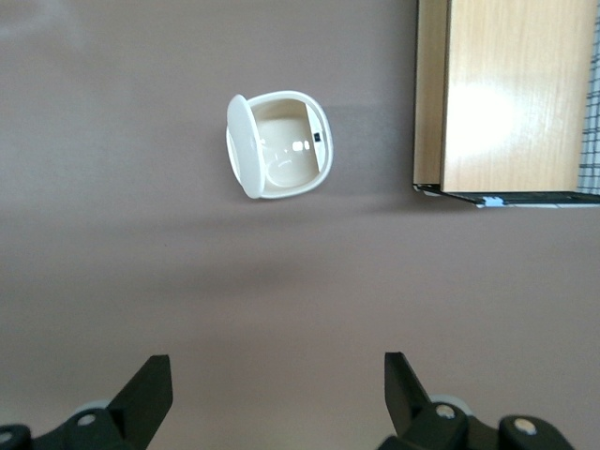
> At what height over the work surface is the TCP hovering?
45.6 centimeters
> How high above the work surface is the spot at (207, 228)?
0.0 centimeters
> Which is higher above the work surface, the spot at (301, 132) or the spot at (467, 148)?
the spot at (467, 148)
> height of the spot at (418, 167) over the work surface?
1.5 centimeters
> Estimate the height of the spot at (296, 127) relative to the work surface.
10.9 centimeters
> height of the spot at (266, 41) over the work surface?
0.0 centimeters
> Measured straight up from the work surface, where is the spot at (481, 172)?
16.0 centimeters
